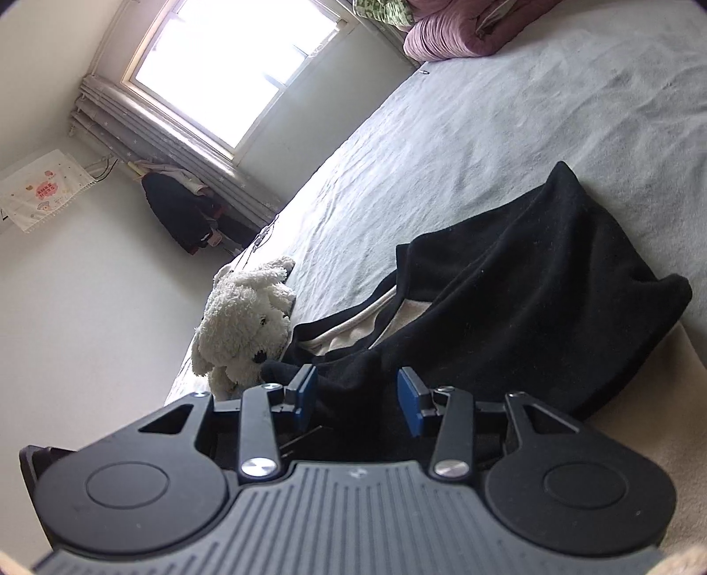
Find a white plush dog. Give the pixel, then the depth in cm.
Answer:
(248, 322), 39.4 cm

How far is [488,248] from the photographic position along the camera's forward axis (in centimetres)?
20.1

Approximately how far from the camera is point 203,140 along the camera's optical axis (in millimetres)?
2173

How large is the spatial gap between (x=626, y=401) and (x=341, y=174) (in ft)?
2.618

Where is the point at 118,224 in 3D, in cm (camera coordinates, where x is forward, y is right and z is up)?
(193.4, -176.1, 51.1)

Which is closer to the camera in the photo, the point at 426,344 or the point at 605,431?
the point at 605,431

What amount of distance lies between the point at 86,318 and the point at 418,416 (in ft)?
7.116

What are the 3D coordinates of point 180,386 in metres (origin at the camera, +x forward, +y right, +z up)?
(1.010, -0.619, -0.328)

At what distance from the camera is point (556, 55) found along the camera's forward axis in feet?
0.883

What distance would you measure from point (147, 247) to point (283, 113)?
1.378 m

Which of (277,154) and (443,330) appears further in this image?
(277,154)

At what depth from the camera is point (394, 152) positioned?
54.9 centimetres

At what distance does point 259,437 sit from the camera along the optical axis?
6.7cm

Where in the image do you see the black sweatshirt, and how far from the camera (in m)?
[507, 309], 0.158 m

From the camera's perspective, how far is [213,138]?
2248mm

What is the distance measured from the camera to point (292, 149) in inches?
87.17

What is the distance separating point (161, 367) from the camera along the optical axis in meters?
1.731

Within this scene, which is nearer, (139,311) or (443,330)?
(443,330)

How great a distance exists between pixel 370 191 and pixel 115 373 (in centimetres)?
182.4
